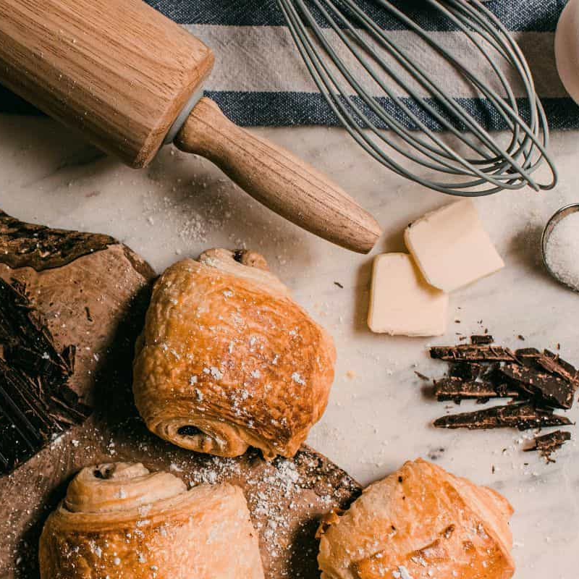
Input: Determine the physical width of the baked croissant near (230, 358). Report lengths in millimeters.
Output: 70 millimetres
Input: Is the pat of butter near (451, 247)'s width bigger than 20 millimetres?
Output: yep
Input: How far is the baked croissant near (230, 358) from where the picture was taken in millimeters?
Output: 361 millimetres
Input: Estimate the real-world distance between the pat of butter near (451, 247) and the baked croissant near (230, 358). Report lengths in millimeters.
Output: 107 millimetres
